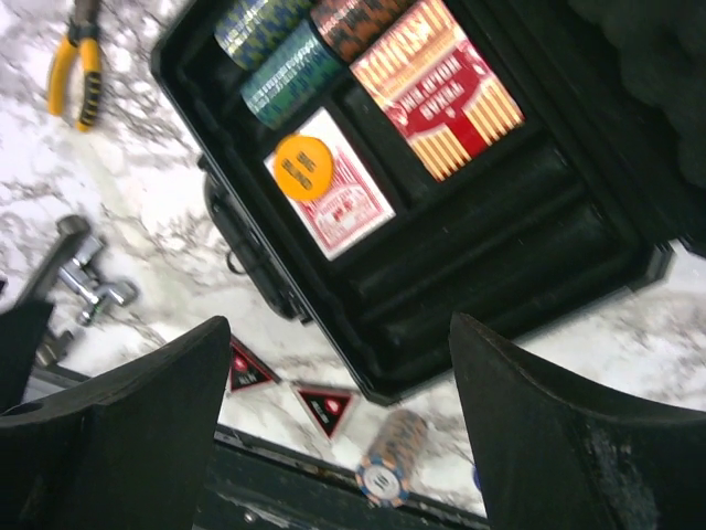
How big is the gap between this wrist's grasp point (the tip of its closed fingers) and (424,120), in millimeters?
176

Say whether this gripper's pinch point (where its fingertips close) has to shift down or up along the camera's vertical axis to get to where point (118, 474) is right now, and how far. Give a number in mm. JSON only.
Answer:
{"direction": "down", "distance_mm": 18}

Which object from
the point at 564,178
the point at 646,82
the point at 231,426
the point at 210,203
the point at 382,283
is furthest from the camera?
the point at 231,426

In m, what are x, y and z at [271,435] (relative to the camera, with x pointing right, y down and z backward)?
(-0.086, 0.170, -0.439)

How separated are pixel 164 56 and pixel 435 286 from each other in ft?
0.865

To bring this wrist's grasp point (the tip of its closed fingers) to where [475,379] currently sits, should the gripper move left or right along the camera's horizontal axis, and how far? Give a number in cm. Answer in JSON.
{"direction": "right", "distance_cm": 3.8}

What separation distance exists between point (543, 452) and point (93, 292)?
1.642 ft

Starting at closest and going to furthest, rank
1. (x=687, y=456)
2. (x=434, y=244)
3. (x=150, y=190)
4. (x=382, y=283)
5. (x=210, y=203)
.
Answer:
1. (x=687, y=456)
2. (x=434, y=244)
3. (x=382, y=283)
4. (x=210, y=203)
5. (x=150, y=190)

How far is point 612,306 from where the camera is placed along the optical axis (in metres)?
0.289

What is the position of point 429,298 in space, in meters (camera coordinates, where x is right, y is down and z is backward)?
(0.054, 0.023, -0.320)

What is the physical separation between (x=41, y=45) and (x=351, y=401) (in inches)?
18.28

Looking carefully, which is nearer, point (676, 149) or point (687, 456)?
point (687, 456)

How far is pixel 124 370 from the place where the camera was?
0.316 feet

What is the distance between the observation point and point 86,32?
38.8cm

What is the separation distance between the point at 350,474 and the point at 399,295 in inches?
8.14

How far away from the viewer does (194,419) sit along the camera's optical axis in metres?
0.112

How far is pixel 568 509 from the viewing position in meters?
0.069

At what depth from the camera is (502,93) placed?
0.841 ft

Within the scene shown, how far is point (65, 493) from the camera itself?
0.210ft

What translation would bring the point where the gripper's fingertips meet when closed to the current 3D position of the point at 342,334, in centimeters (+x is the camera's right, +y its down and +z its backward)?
(-0.5, 3.0, -17.5)

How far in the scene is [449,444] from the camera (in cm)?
36.3

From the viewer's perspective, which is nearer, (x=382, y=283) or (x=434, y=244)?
(x=434, y=244)

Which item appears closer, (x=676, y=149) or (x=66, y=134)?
(x=676, y=149)

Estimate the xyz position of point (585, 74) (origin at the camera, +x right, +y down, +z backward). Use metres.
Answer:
(0.113, -0.096, -0.212)

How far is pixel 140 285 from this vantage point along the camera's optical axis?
458 mm

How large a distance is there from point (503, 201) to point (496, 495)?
0.222 m

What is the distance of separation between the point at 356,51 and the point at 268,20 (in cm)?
6.4
